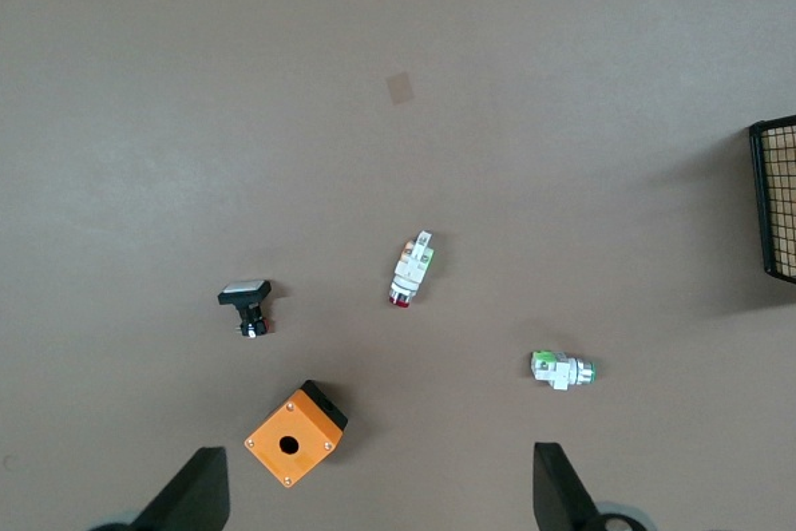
How far do the arm's fingertips sit from the orange box at <300, 435> in m? Just the number.
0.427

